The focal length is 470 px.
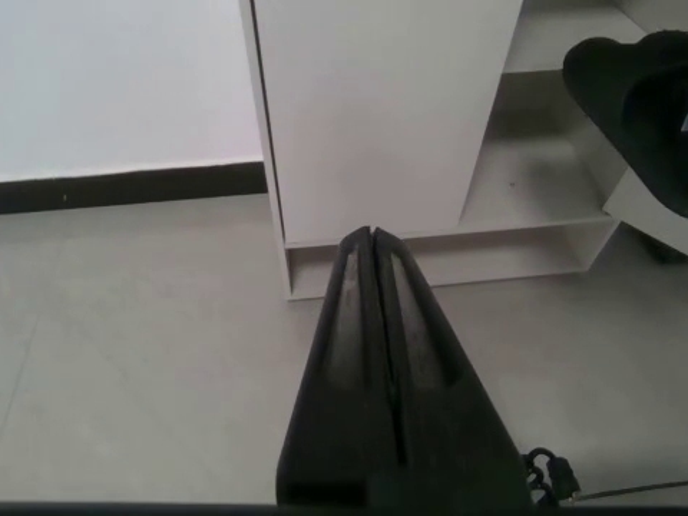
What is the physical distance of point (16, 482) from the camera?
51.5cm

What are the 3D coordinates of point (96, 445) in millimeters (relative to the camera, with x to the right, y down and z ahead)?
(-293, 221, 541)

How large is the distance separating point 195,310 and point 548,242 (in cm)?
52.8

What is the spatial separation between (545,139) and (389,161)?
32.2 centimetres

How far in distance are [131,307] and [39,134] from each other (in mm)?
273

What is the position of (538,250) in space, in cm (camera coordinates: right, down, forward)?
(29.1, -1.2, 70.7)

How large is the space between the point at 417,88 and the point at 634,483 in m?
0.515

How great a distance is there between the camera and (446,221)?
568mm

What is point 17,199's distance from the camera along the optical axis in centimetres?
69.5

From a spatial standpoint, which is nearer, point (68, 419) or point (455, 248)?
point (68, 419)

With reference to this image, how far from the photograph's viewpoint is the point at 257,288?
666 millimetres

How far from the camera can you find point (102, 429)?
1.802 feet

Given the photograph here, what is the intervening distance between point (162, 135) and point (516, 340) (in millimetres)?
574

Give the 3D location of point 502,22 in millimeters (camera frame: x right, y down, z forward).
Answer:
(130, -194, 387)

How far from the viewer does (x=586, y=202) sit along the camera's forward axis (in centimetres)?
62.0

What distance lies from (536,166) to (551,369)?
0.899 feet

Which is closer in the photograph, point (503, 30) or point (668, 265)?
point (503, 30)

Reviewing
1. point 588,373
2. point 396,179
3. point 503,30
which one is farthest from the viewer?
point 588,373

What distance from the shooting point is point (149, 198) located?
72.5cm

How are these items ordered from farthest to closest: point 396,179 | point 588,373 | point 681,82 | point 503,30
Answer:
1. point 588,373
2. point 396,179
3. point 503,30
4. point 681,82

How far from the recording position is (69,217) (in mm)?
716

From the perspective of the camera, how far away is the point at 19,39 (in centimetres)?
54.9
